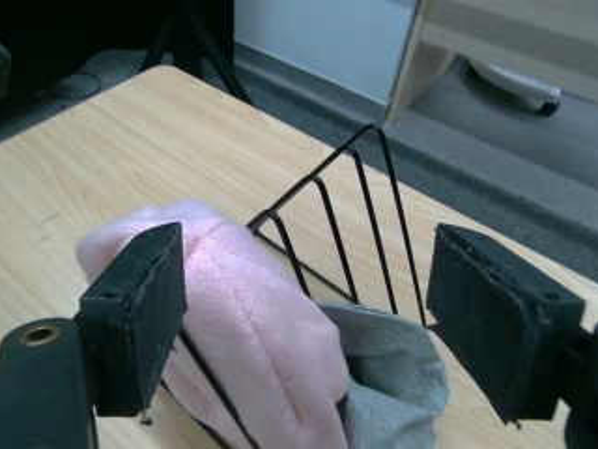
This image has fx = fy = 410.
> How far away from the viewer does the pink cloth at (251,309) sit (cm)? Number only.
14.1
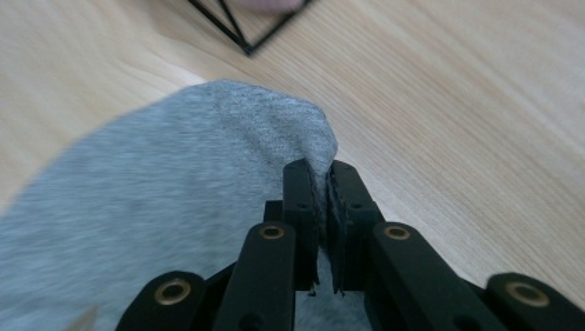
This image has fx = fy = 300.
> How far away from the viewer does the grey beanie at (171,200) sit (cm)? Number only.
12.3
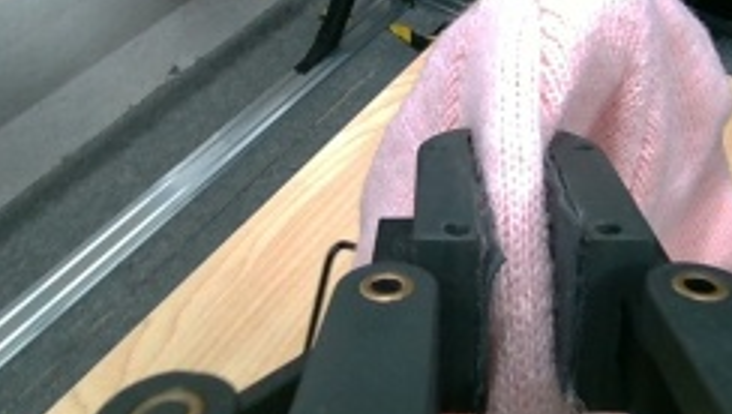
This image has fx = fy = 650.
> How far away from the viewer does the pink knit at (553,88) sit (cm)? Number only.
9.8
